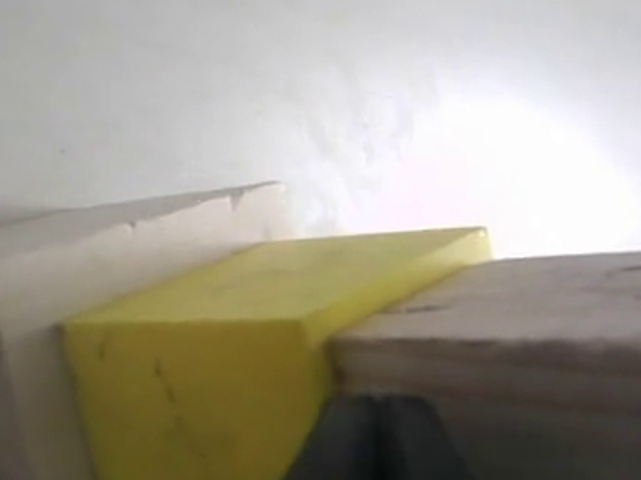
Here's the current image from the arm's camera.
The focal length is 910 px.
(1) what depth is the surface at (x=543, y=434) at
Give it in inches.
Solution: Roughly 4.5 inches.
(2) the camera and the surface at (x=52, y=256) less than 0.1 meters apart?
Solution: nope
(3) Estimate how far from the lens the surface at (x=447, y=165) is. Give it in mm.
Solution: It's 434 millimeters away.
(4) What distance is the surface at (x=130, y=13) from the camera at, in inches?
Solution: Its depth is about 11.4 inches.
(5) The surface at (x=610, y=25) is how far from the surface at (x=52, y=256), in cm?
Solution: 53.1 centimeters or so.
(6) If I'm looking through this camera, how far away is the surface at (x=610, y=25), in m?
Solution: 0.614 meters or so.
